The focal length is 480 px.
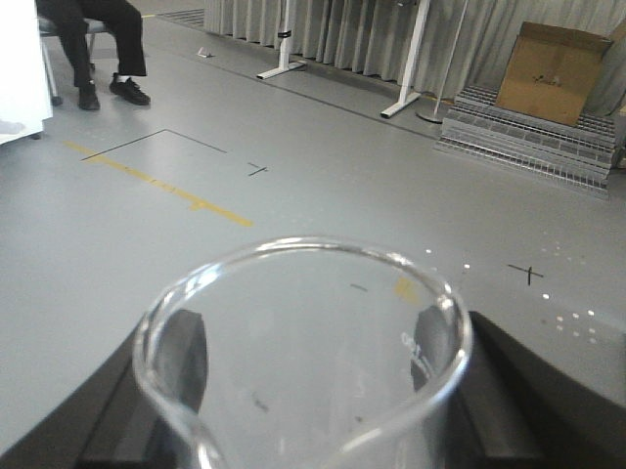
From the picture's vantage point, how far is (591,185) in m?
2.704

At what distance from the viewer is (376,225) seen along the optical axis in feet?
6.870

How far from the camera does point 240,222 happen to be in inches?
77.81

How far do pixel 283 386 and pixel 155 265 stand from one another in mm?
1660

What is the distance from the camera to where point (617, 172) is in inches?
115.60

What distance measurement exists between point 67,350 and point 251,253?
142.9 cm

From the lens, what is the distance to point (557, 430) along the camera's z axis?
0.255ft

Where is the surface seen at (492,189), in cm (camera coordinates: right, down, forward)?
(95.0, -15.6, 253.7)

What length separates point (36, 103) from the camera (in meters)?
2.264

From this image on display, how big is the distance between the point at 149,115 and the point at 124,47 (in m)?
0.398

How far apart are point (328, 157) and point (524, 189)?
1061 mm

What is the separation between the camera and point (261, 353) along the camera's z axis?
0.391 feet

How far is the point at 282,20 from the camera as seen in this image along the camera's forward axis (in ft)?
12.105

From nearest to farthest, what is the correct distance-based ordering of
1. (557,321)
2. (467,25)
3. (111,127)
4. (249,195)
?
1. (557,321)
2. (249,195)
3. (111,127)
4. (467,25)

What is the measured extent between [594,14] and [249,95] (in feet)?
7.535

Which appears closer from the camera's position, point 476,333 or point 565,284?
point 476,333

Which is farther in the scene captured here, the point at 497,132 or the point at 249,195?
the point at 497,132

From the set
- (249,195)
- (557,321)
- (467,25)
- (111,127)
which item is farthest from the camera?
(467,25)

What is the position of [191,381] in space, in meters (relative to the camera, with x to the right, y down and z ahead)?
(-0.027, 0.037, 0.109)

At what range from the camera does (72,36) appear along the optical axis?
8.250 ft

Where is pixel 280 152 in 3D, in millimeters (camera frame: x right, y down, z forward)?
(-165, -355, 2587)

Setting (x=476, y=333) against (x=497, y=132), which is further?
(x=497, y=132)

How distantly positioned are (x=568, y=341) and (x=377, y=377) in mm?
1768
